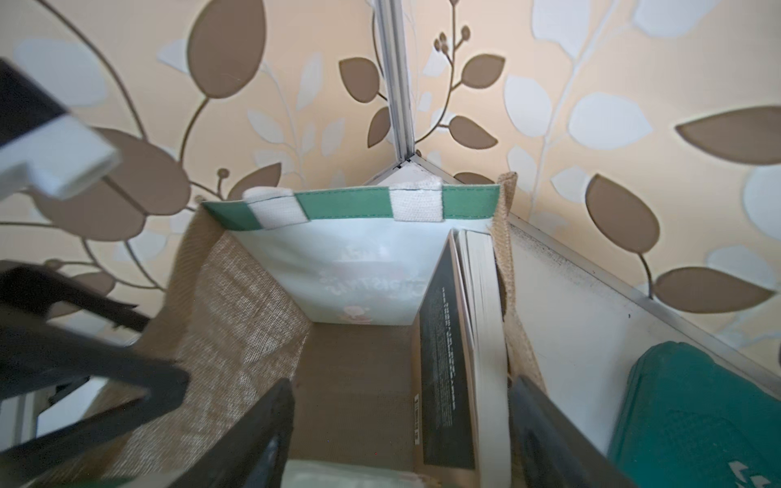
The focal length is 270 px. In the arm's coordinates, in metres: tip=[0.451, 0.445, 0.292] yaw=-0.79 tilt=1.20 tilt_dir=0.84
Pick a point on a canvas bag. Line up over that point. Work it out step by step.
Canvas bag: at (232, 327)
Where the gripper would land: (431, 469)
Gap right in the picture ≈ -0.169 m
Gap up in the picture ≈ 0.083 m
Picture right, in the arm's axes = (cos(yaw), sin(yaw)) = (cos(-0.79), sin(-0.79)) = (0.704, -0.710)
Picture up, in the arm's axes = (-sin(yaw), cos(yaw)) = (0.710, 0.704)
Move = gap right * picture right + gap up * picture up = -0.169 * (0.704, -0.710) + 0.083 * (0.710, 0.704) = (-0.060, 0.178) m
New position = tip + move = (0.451, 0.445) + (-0.060, 0.178) = (0.391, 0.623) m
Length of the move = sqrt((-0.060)^2 + 0.178^2) = 0.188 m
Lined up already (within 0.02 m)? 0.188 >= 0.02, so no
